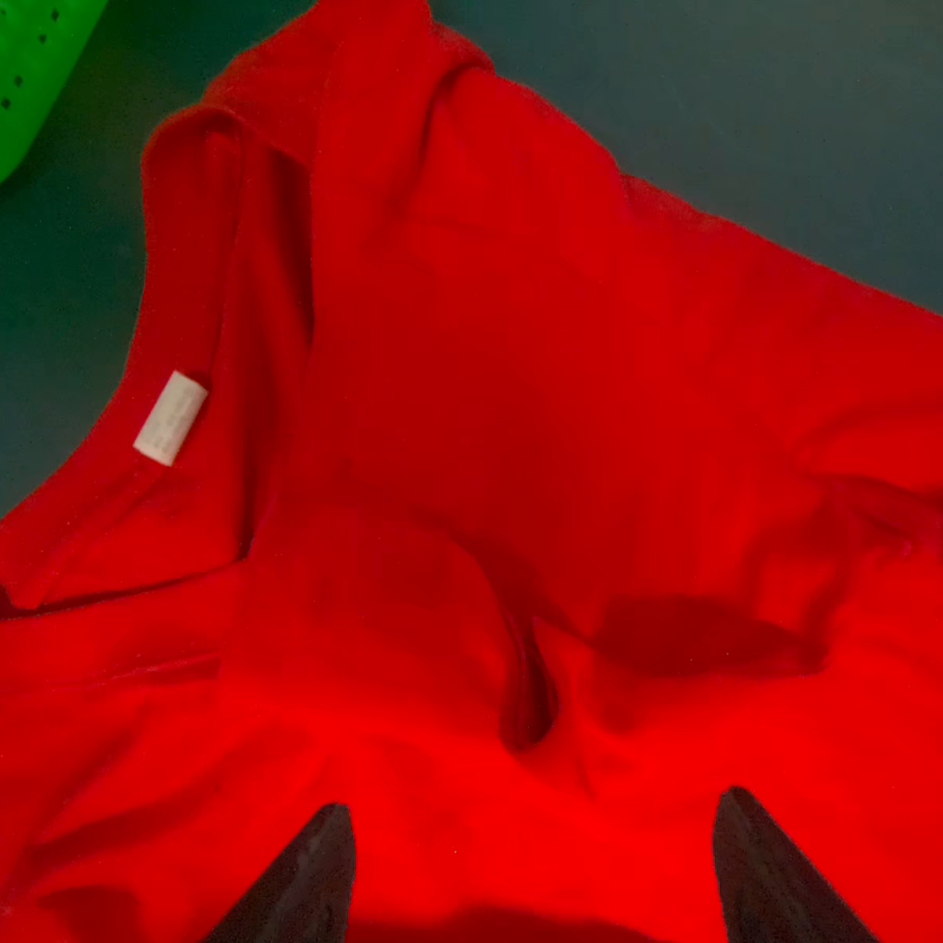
Prompt: Which is closest to the pincers, the small sticker or the red t-shirt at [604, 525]?
Response: The red t-shirt.

